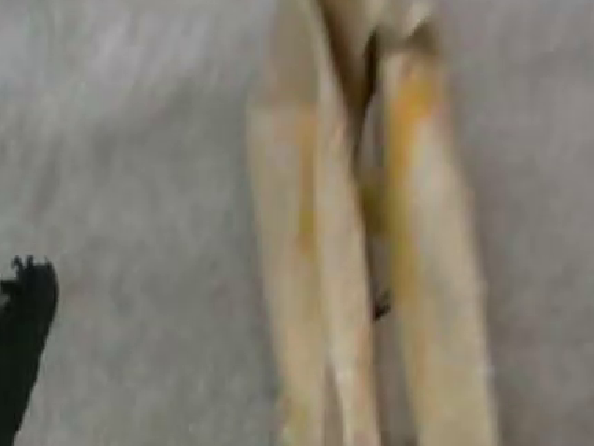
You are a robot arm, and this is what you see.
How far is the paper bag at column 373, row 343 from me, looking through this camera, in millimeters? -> 221 millimeters.
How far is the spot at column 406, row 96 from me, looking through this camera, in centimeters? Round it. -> 22 centimeters.
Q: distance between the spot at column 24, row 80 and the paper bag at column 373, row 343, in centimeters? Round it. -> 18 centimeters.
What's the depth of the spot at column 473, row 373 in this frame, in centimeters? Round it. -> 20 centimeters.
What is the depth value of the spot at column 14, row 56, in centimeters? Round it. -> 29 centimeters.
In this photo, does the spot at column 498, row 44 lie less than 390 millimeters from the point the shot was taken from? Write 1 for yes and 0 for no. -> 1
